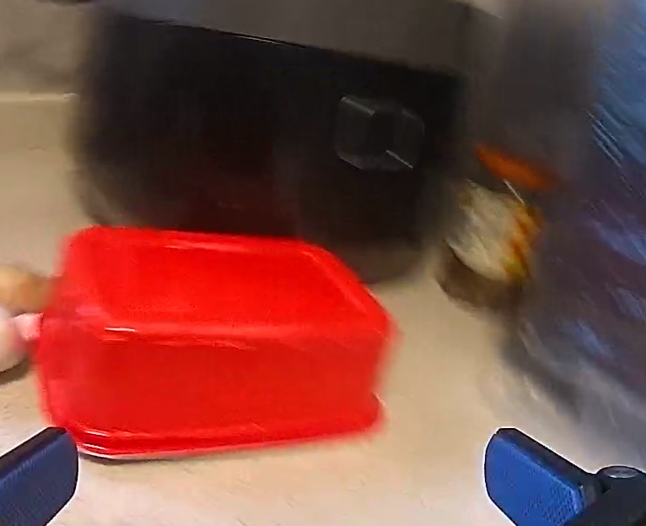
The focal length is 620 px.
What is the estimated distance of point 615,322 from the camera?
0.316m

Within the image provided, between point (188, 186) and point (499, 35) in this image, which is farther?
point (499, 35)

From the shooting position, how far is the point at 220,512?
239 mm

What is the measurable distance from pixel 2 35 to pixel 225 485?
0.547 meters

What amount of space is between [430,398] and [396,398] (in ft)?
0.067

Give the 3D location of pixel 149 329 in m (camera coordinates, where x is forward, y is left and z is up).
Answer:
(0.236, 0.067, -0.026)

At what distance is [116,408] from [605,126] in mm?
281

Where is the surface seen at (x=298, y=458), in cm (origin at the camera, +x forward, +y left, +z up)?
(28.1, 1.1, -9.0)

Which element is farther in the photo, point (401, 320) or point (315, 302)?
point (401, 320)

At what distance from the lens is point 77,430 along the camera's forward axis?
24.1cm

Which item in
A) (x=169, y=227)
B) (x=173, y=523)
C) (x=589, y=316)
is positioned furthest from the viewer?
(x=169, y=227)

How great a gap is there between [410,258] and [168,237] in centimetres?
22.2

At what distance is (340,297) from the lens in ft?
1.013

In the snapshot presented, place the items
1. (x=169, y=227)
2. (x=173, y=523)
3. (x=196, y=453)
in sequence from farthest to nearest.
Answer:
(x=169, y=227) → (x=196, y=453) → (x=173, y=523)

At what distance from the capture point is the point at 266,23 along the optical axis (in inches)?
13.12

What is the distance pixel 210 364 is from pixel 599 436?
0.737ft

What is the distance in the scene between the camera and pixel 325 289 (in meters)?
0.313

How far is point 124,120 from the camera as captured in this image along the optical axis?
1.309ft

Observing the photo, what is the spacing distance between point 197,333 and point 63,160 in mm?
434

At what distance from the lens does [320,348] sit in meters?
0.276

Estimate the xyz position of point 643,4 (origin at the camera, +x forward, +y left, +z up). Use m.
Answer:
(0.280, -0.169, 0.135)

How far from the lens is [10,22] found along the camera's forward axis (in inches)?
22.42

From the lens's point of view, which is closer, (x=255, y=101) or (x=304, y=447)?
(x=304, y=447)
